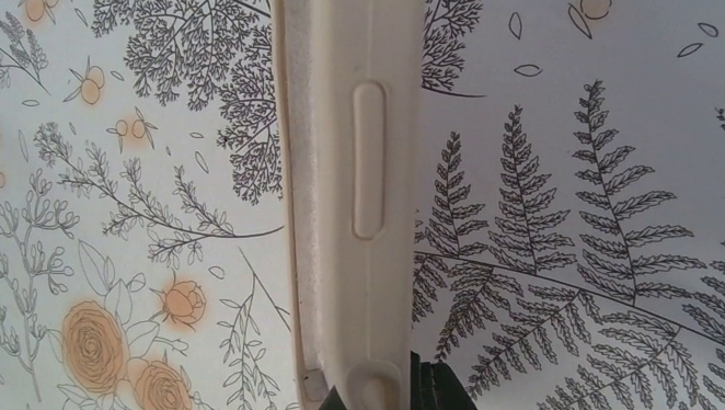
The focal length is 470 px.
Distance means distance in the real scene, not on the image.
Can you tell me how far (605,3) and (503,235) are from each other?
0.206ft

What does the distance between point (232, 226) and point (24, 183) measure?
114 mm

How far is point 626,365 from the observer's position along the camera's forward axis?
11.4 centimetres

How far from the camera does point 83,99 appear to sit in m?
0.19

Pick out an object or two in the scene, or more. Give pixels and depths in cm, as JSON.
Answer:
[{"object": "cream phone case", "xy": [354, 123], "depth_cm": 5.3}]

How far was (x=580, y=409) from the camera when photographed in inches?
4.66

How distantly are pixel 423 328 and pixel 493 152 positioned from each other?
0.178ft

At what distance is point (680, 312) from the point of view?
0.11 meters

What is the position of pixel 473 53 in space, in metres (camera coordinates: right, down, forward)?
(0.030, -0.041, 0.128)

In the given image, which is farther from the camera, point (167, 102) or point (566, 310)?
point (167, 102)

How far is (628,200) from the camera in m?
0.11

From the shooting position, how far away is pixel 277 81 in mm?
155

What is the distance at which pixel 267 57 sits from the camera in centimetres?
15.6

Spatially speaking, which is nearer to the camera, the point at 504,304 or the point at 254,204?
the point at 504,304

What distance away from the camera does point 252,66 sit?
15.9cm

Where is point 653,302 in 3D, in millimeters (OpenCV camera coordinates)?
(72, 24, 111)

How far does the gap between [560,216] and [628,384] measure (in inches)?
1.81

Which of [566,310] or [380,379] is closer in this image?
[380,379]
